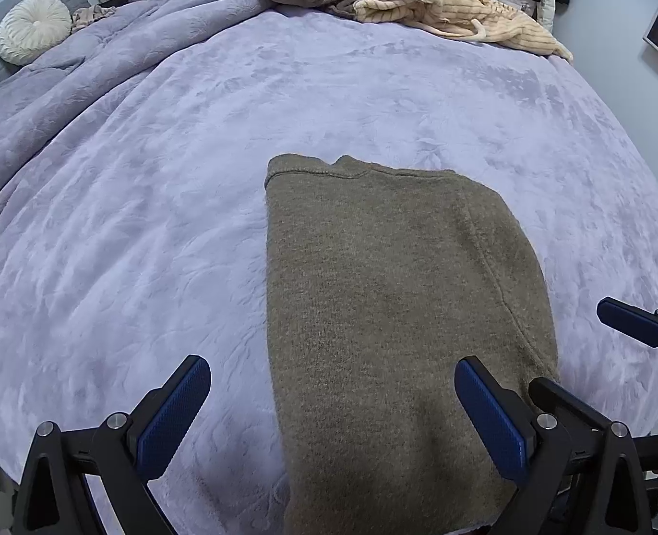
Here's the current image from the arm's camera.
Measure the straight-line distance from the spot at (76,247) to the spot at (144,112). Report lengths in inches.
8.2 inches
Can you tell how far the olive knit garment at (396,320) is from the camera (inches)? Not visible? Then just say 'absent'.
6.6 inches
Quick one: depth of the spot at (281,45) (inches)?
15.0 inches
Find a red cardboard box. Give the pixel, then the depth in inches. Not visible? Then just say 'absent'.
absent
From the camera, how far is the folded olive-brown knitted garment at (377,305) (inches)? Not visible? Then just say 'absent'.
6.8 inches
